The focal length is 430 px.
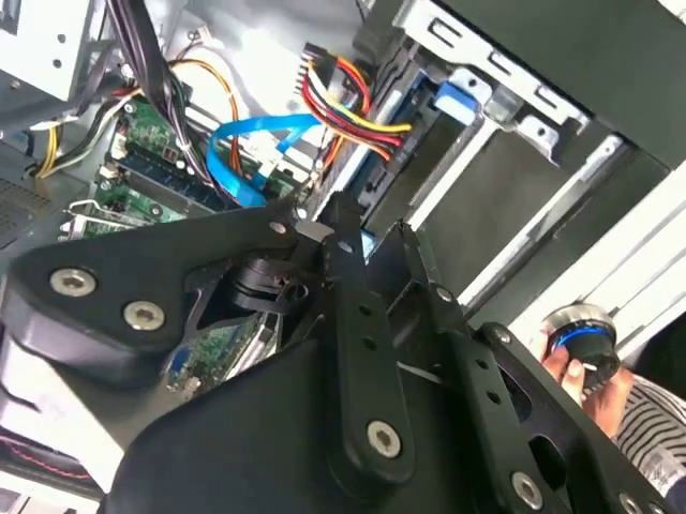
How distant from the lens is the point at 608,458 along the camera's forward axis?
0.279 feet

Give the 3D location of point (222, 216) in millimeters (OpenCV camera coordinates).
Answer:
(-29, -9, 103)

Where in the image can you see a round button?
(579, 333)

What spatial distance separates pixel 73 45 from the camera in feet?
0.52

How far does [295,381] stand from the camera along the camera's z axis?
0.242 feet

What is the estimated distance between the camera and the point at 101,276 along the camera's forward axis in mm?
70

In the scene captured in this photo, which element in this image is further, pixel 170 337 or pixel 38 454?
pixel 38 454

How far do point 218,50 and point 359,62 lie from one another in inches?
4.12

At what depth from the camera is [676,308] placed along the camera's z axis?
41.0cm

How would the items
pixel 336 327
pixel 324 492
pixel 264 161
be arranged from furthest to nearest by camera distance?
pixel 264 161, pixel 336 327, pixel 324 492

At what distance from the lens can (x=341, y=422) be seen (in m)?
0.06

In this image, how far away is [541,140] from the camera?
173 millimetres

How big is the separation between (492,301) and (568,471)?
0.12 meters

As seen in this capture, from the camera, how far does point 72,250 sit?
0.07 meters

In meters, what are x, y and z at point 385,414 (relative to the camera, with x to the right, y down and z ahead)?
(0.007, 0.025, 0.067)

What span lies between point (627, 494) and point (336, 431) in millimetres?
59

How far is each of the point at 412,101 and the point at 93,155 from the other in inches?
11.10

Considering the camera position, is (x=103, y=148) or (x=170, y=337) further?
(x=103, y=148)
